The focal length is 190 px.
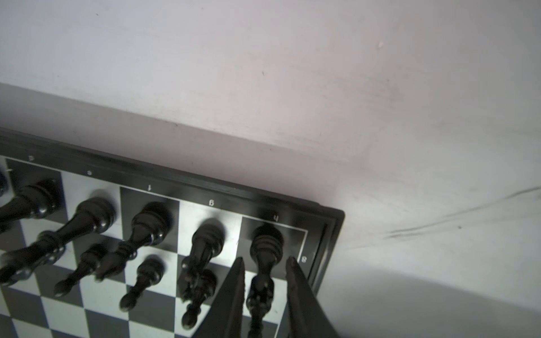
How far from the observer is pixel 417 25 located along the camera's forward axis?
0.087 m

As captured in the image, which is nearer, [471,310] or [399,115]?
[399,115]

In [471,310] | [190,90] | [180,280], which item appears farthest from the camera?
[471,310]

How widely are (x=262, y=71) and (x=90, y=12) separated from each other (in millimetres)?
97

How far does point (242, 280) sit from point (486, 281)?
15.9cm

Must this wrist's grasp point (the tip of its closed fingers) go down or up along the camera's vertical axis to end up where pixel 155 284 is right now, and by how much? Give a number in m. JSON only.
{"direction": "down", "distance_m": 0.022}

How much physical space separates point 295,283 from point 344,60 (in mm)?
98

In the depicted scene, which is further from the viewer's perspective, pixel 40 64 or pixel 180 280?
pixel 40 64

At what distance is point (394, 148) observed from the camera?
0.104 m

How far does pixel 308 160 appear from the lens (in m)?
0.111

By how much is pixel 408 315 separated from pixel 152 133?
0.695 feet

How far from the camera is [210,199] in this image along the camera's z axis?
10.2 centimetres

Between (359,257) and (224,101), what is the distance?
12.7 centimetres

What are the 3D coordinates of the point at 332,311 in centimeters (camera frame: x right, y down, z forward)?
(5.2, 10.7, 14.3)

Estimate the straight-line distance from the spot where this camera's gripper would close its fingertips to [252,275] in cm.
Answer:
2.6

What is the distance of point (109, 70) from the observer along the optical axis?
10.9cm

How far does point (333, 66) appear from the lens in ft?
0.313

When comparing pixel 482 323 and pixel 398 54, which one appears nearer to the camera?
pixel 398 54

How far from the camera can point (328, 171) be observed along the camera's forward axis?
0.111 metres

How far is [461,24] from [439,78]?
21 millimetres

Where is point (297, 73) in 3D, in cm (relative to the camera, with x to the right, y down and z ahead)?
(1.8, -4.2, 9.8)

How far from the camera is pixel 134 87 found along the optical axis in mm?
110

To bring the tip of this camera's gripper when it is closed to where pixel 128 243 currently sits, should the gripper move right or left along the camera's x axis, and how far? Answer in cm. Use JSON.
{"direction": "left", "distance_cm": 6.4}

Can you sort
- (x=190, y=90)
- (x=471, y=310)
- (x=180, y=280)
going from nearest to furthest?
(x=180, y=280), (x=190, y=90), (x=471, y=310)

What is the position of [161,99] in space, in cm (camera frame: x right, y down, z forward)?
(-5.9, -3.3, 11.0)

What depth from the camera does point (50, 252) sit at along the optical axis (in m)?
0.085

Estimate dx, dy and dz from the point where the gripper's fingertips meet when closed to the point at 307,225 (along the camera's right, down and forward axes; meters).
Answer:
(0.024, -0.018, 0.006)
